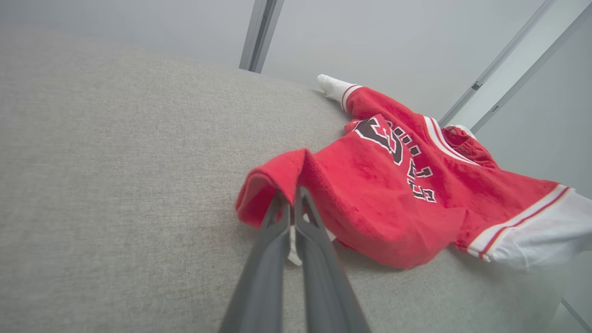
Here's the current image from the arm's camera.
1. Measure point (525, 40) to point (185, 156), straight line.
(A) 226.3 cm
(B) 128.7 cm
B
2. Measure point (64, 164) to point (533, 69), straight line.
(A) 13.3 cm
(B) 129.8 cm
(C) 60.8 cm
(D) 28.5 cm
B
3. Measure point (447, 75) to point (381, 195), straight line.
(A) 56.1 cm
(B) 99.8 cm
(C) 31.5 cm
B
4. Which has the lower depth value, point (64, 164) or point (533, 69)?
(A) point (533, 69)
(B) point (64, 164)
B
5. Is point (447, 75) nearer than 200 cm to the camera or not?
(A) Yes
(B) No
A
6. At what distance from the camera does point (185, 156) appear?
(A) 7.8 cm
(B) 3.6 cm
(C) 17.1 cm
C
